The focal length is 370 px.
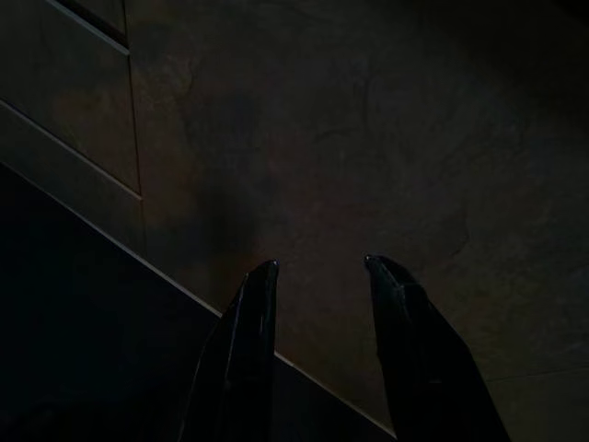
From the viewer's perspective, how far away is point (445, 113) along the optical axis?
202 mm

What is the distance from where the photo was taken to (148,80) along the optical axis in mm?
296

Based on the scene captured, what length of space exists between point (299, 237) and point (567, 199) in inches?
7.07

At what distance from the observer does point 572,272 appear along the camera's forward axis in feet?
0.715

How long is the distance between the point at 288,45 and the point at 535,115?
140mm

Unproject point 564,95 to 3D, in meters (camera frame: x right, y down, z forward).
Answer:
(0.124, -0.055, 0.171)

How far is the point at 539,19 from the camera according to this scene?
15.9cm

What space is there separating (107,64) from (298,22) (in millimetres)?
184

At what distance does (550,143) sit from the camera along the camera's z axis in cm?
18.5

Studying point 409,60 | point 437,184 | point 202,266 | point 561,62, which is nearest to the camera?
point 561,62

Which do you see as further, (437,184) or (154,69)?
(154,69)

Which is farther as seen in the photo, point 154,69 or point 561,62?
point 154,69

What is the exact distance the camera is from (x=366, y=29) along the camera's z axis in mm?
199

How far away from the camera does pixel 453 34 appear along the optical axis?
0.590ft

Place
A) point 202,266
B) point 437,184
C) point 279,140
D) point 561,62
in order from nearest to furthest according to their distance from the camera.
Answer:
point 561,62 → point 437,184 → point 279,140 → point 202,266

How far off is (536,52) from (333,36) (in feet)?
0.330

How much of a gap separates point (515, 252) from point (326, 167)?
0.130 m

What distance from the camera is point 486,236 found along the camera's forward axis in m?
0.230

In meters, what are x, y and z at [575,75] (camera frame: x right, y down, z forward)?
(0.124, -0.062, 0.165)

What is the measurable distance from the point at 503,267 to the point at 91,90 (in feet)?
1.181

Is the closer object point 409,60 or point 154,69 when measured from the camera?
point 409,60

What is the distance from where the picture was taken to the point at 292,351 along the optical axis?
0.409m

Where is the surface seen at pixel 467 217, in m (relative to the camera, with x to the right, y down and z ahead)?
(0.106, 0.001, 0.228)
